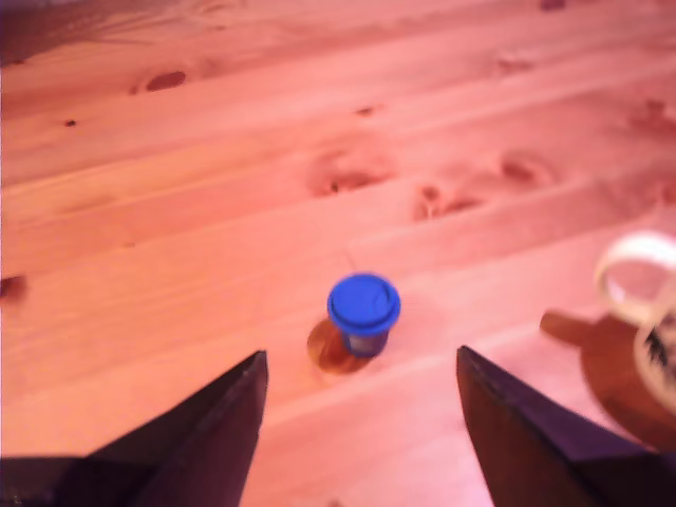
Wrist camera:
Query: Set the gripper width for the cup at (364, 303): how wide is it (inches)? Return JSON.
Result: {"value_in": 1.3}
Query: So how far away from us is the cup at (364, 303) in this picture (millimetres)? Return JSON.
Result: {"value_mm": 236}
